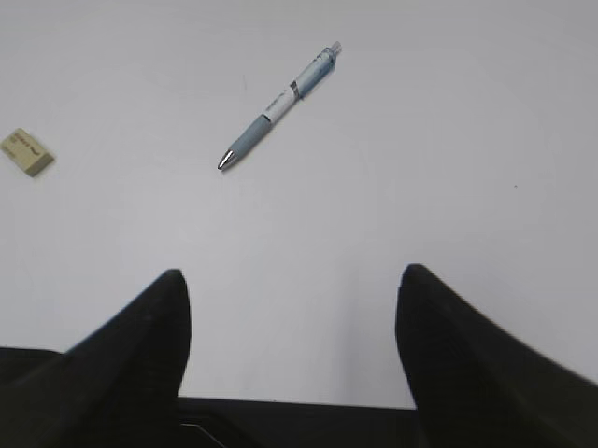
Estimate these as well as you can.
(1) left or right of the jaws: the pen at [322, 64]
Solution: right
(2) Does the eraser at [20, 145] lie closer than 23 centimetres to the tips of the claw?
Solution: no
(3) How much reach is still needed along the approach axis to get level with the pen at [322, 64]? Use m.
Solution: 0.278
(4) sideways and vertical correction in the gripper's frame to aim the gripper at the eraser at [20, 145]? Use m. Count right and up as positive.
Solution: [-0.196, -0.025]
